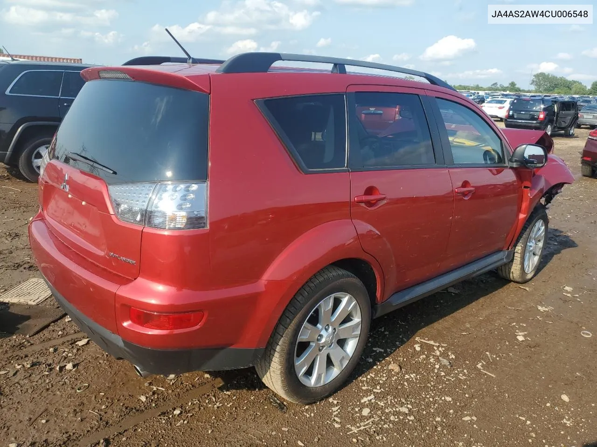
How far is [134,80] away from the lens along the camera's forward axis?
239cm

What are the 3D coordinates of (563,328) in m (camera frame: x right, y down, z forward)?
(2.14, 0.85, 3.86)

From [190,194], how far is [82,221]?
695 mm

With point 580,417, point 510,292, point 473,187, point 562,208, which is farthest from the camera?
point 562,208

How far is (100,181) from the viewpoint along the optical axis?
87.0 inches

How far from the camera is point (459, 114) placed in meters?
3.63

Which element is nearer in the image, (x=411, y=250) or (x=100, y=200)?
(x=100, y=200)

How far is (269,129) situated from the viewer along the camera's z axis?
230cm

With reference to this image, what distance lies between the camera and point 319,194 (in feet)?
7.95

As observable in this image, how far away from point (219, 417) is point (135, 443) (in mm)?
445

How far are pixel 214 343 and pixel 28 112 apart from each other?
683 centimetres

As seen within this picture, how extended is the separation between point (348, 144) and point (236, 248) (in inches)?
37.9

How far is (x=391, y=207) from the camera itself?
2830 millimetres

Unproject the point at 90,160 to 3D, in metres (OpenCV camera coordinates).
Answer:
(-1.03, -0.31, 2.36)

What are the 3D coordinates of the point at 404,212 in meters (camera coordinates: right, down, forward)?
(0.65, -0.07, 2.92)

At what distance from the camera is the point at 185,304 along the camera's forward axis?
204cm

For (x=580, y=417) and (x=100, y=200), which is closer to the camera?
(x=100, y=200)

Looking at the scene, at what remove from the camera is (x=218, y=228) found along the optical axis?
206 centimetres

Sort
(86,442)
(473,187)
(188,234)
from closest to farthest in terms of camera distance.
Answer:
1. (188,234)
2. (86,442)
3. (473,187)

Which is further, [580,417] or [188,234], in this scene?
[580,417]

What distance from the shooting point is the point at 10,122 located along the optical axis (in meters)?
7.26

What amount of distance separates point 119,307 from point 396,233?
5.37ft

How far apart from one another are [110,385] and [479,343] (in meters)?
2.55
